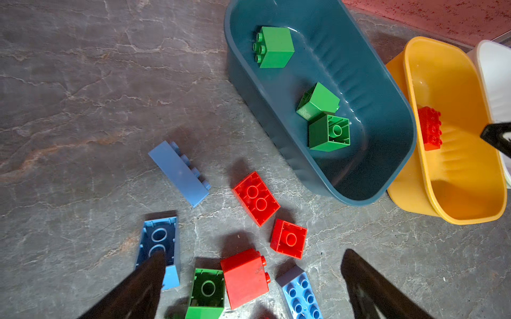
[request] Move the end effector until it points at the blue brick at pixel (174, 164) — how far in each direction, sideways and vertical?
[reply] Just 7.3 centimetres to the left and 0.7 centimetres up.
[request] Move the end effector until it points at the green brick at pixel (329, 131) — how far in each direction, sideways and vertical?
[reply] Just 9.4 centimetres to the right and 1.7 centimetres up.
